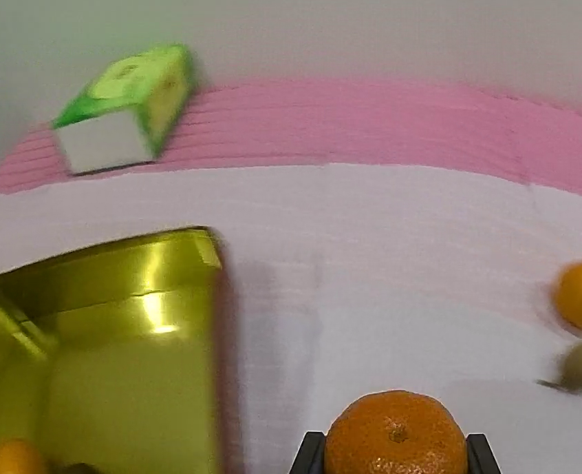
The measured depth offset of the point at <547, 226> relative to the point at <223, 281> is 54 millimetres.
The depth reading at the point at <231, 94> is 426 millimetres.
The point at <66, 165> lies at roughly 391 millimetres from the camera.
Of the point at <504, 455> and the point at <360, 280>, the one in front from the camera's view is the point at <504, 455>.
